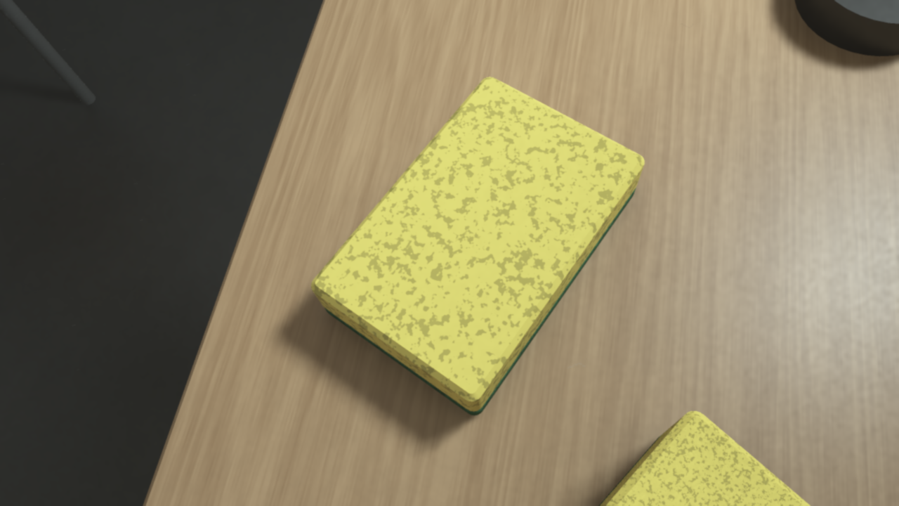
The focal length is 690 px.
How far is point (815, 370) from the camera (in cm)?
23.8
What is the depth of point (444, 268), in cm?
23.6
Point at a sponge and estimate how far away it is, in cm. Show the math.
Location: (479, 241)
Endpoints: (390, 356), (560, 113)
Size in pixels = √((560 - 390)² + (356 - 113)²) = 297 px
Real size ≈ 11.0 cm
Depth = focal length × real size / size in pixels = 690 × 11.0 / 297 = 25.6 cm
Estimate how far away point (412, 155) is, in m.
0.286
